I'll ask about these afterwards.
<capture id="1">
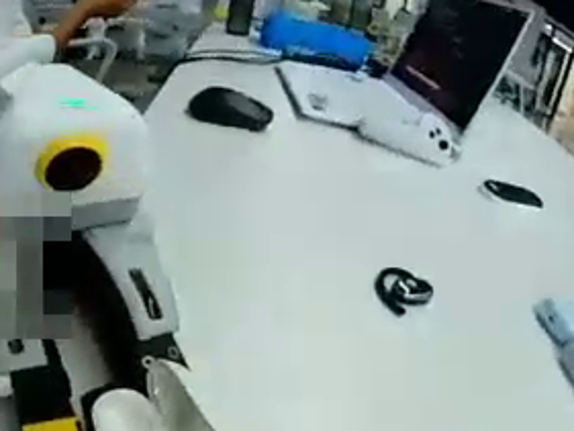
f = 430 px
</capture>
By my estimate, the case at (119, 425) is thirteen centimetres from the camera.
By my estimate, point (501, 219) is forty-eight centimetres from the camera.
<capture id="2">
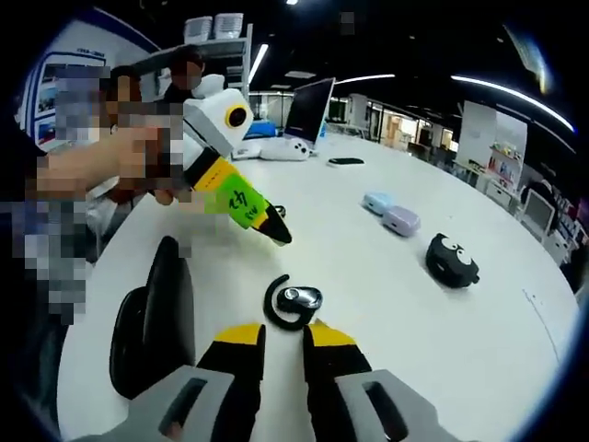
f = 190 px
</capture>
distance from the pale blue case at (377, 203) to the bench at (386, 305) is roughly sixteen centimetres
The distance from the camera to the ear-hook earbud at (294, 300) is thirteen centimetres.
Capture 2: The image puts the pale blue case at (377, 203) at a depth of twenty-six centimetres.
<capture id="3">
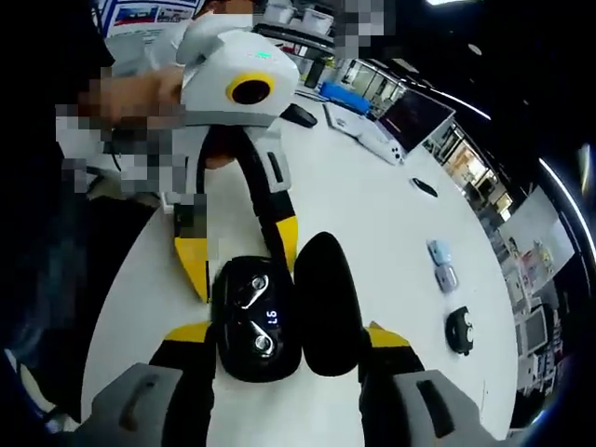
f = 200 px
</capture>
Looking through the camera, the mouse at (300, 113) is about thirty-eight centimetres away.
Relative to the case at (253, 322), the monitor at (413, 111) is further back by thirty-six centimetres.
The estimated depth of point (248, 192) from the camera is twenty-one centimetres.
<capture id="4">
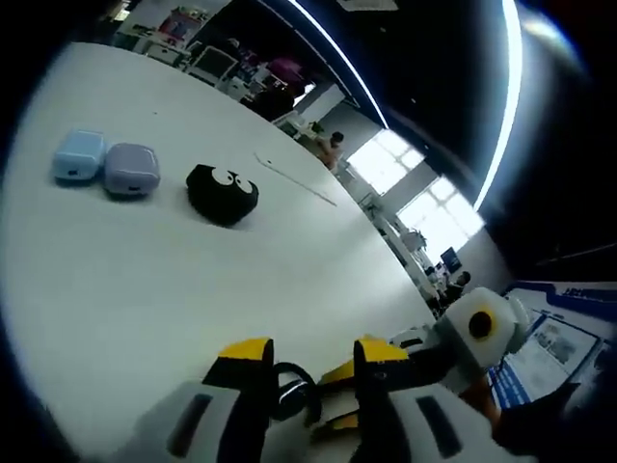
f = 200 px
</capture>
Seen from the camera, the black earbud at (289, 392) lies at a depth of ten centimetres.
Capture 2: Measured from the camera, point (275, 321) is thirteen centimetres away.
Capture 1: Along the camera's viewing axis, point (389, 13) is five hundred eighty-seven centimetres out.
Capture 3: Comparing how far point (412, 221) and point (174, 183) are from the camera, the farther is point (412, 221).
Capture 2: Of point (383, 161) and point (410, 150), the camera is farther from point (410, 150).
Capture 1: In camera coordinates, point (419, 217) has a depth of forty-one centimetres.
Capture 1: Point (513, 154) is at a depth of seventy-nine centimetres.
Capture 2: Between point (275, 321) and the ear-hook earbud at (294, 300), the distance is two centimetres.
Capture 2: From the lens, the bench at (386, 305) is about fourteen centimetres away.
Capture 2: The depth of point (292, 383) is nine centimetres.
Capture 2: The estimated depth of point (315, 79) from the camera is four hundred nineteen centimetres.
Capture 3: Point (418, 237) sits twenty-nine centimetres from the camera.
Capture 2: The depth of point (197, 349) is ten centimetres.
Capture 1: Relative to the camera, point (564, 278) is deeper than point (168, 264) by fifteen centimetres.
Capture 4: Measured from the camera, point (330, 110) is five hundred sixty-one centimetres away.
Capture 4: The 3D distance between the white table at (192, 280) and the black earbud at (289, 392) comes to nine centimetres.
